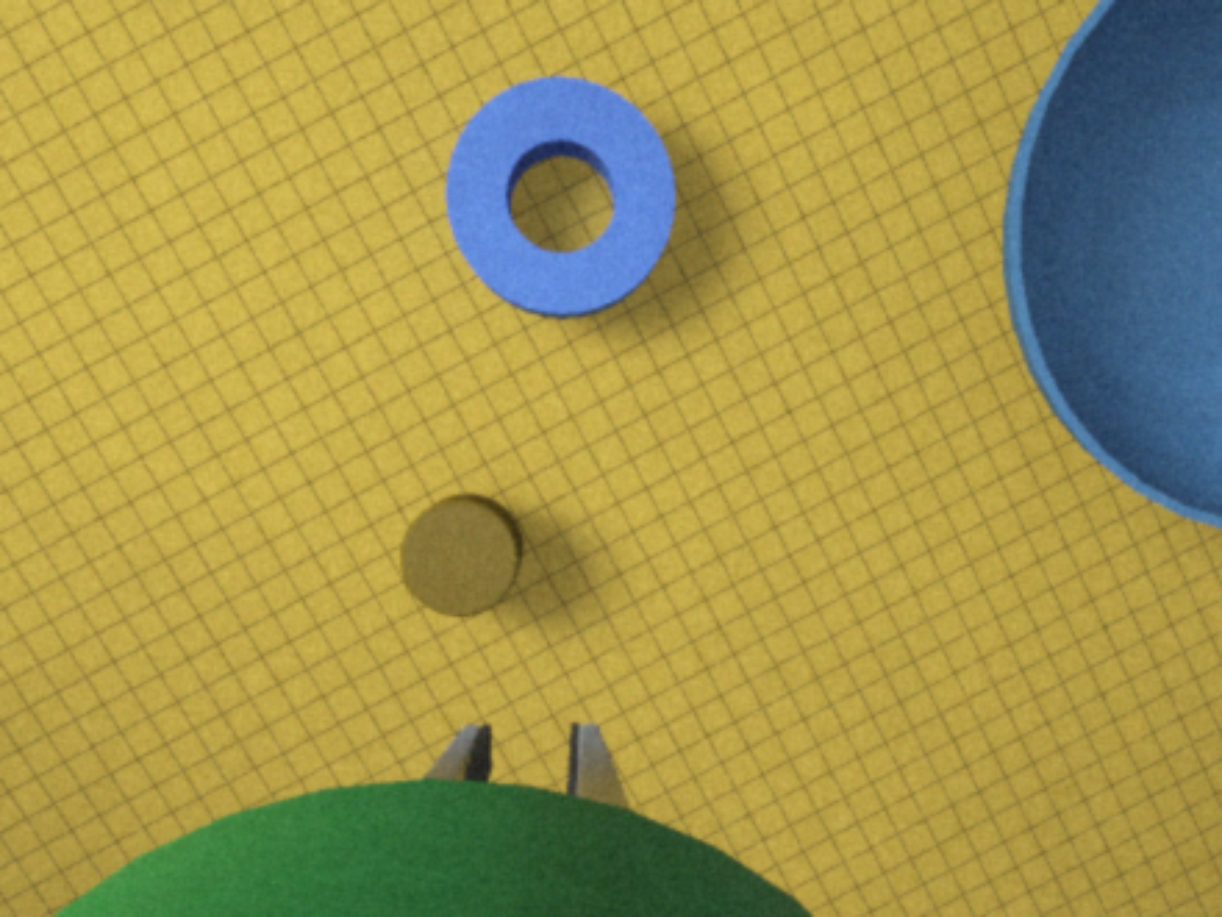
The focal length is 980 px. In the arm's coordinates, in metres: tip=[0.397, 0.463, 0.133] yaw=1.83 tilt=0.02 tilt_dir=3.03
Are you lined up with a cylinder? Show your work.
Cylinder: at (462, 554)
Going straight down, the gripper lands at: (556, 579)
Offset right in the image ≈ -0.028 m
Offset up in the image ≈ 0.013 m
Image right, in the arm's axes = (cos(yaw), sin(yaw)) = (cos(1.83), sin(1.83)) = (-0.256, 0.967)
Image up, in the arm's axes = (-sin(yaw), cos(yaw)) = (-0.967, -0.256)
Move = offset right × image right + offset up × image up = -0.028 × (-0.256, 0.967) + 0.013 × (-0.967, -0.256) = (-0.005, -0.030) m
Goal = tip + move = (0.397, 0.463) + (-0.005, -0.030) = (0.392, 0.433) m
Distance to move = √((-0.005)² + (-0.030)²) = 0.030 m
Lined up (within 0.02 m)? 0.030 ≥ 0.02, so no
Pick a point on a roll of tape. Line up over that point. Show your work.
Roll of tape: at (548, 134)
Going straight down, the gripper lands at: (556, 579)
Offset right in the image ≈ -0.002 m
Offset up in the image ≈ 0.134 m
Image right, in the arm's axes = (cos(yaw), sin(yaw)) = (cos(1.83), sin(1.83)) = (-0.256, 0.967)
Image up, in the arm's axes = (-sin(yaw), cos(yaw)) = (-0.967, -0.256)
Move = offset right × image right + offset up × image up = -0.002 × (-0.256, 0.967) + 0.134 × (-0.967, -0.256) = (-0.129, -0.036) m
Goal = tip + move = (0.397, 0.463) + (-0.129, -0.036) = (0.268, 0.427) m
Distance to move = √((-0.129)² + (-0.036)²) = 0.134 m
Lined up before moving (within 0.02 m)? 0.134 ≥ 0.02, so no
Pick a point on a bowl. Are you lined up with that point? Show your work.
Bowl: at (1192, 254)
Going straight down, the gripper lands at: (556, 579)
Offset right in the image ≈ 0.203 m
Offset up in the image ≈ 0.106 m
Image right, in the arm's axes = (cos(yaw), sin(yaw)) = (cos(1.83), sin(1.83)) = (-0.256, 0.967)
Image up, in the arm's axes = (-sin(yaw), cos(yaw)) = (-0.967, -0.256)
Move = offset right × image right + offset up × image up = 0.203 × (-0.256, 0.967) + 0.106 × (-0.967, -0.256) = (-0.154, 0.169) m
Goal = tip + move = (0.397, 0.463) + (-0.154, 0.169) = (0.243, 0.632) m
Distance to move = √((-0.154)² + 0.169²) = 0.229 m
Lined up (within 0.02 m)? 0.229 ≥ 0.02, so no
